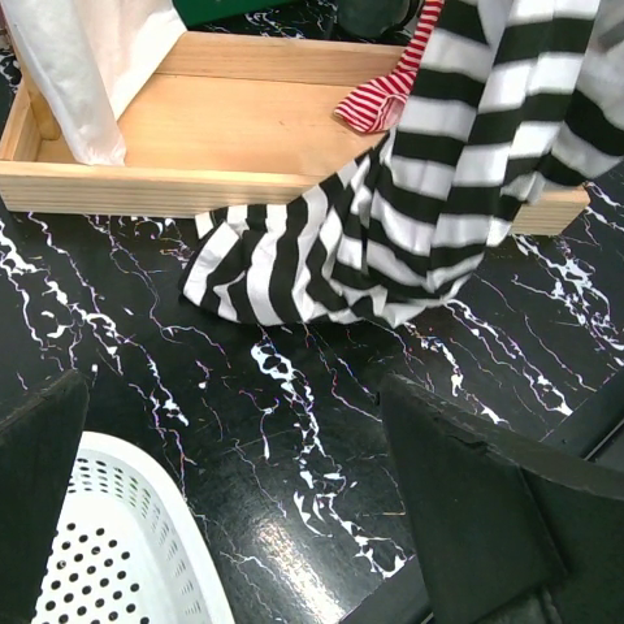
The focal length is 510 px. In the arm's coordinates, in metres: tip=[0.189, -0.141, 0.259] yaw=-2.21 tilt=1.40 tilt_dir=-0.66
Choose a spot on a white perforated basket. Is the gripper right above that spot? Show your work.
White perforated basket: at (130, 562)
Spot straight below the gripper: (210, 520)
Gap right in the picture ≈ -0.054 m
Gap up in the picture ≈ -0.029 m
Picture right, in the arm's axes = (cos(yaw), sin(yaw)) = (cos(-2.21), sin(-2.21)) = (-0.597, -0.803)
Picture up, in the arm's axes = (-sin(yaw), cos(yaw)) = (0.803, -0.597)
Move = gap right × picture right + gap up × picture up = -0.054 × (-0.597, -0.803) + (-0.029) × (0.803, -0.597) = (0.009, 0.061) m
Goal = tip + move = (0.189, -0.141) + (0.009, 0.061) = (0.198, -0.080) m
Distance to move = √(0.009² + 0.061²) = 0.062 m
Lined up (within 0.02 m)? 0.062 ≥ 0.02, so no
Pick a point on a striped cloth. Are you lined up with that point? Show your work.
Striped cloth: at (520, 109)
Spot straight below the gripper: (210, 520)
Gap right in the picture ≈ 0.147 m
Gap up in the picture ≈ 0.164 m
Picture right, in the arm's axes = (cos(yaw), sin(yaw)) = (cos(-2.21), sin(-2.21)) = (-0.597, -0.803)
Picture up, in the arm's axes = (-sin(yaw), cos(yaw)) = (0.803, -0.597)
Move = gap right × picture right + gap up × picture up = 0.147 × (-0.597, -0.803) + 0.164 × (0.803, -0.597) = (0.044, -0.216) m
Goal = tip + move = (0.189, -0.141) + (0.044, -0.216) = (0.233, -0.357) m
Distance to move = √(0.044² + (-0.216)²) = 0.220 m
Lined up (within 0.02 m)? 0.220 ≥ 0.02, so no
